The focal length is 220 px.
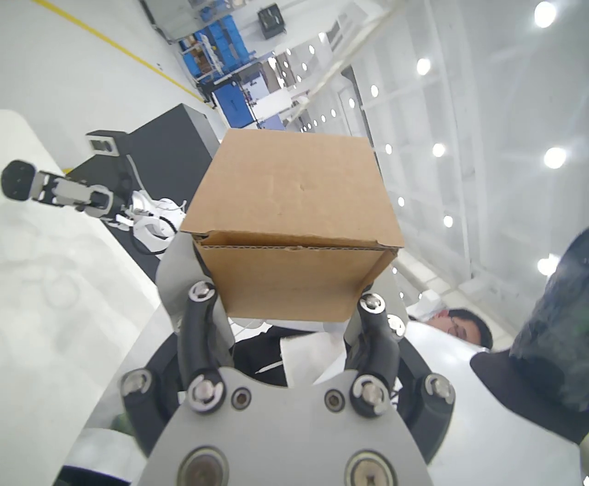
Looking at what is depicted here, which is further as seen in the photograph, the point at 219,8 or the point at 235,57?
the point at 235,57

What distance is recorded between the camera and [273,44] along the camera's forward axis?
564.2 cm

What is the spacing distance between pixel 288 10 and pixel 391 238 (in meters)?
7.95

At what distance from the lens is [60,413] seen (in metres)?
0.32

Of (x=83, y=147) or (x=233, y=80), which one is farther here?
(x=233, y=80)

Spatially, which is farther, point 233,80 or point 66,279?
point 233,80

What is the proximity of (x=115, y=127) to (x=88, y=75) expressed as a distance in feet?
1.58

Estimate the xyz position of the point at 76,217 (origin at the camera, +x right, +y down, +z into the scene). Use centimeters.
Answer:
(-51.8, -7.1, 51.3)

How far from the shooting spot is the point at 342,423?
5.2 centimetres

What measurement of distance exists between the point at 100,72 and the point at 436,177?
5.93 meters

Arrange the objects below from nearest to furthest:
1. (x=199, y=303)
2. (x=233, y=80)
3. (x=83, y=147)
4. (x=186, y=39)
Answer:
(x=199, y=303) → (x=83, y=147) → (x=186, y=39) → (x=233, y=80)

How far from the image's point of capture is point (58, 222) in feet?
1.52

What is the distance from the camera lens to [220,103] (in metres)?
6.28

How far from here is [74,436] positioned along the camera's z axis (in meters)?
0.32

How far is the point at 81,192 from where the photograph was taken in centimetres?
30.7

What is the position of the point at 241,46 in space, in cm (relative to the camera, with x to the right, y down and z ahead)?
(-118.4, -516.2, 542.7)

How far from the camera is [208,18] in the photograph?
4610mm

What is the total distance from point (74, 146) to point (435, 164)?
591.4cm

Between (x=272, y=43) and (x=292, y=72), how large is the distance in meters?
1.19

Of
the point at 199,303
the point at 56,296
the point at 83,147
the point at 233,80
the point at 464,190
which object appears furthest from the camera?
the point at 233,80

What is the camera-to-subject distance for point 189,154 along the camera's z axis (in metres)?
1.02

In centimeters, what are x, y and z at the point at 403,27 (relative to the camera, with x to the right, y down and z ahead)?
(237.0, -448.2, 413.0)

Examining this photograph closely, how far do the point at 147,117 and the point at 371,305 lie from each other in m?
3.31
